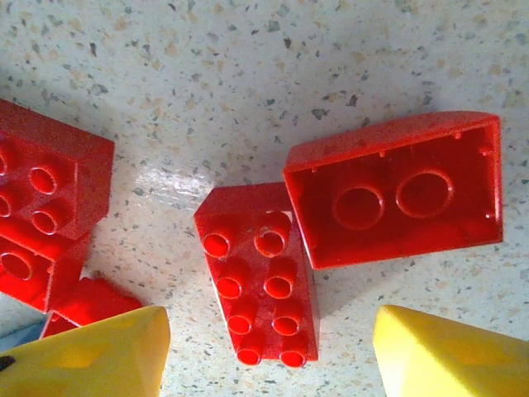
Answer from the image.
Prompt: If the image is cropped to the columns between its left edge and the small red plastic brick near <55, 165>'s center, is the red lego near <407, 186>'s center inside the crop?
[a] no
[b] yes
Response: [a]

Prompt: If the left and right halves of the photo were swapped, would the small red plastic brick near <55, 165> end up in the left half?
[a] no
[b] yes
Response: [a]

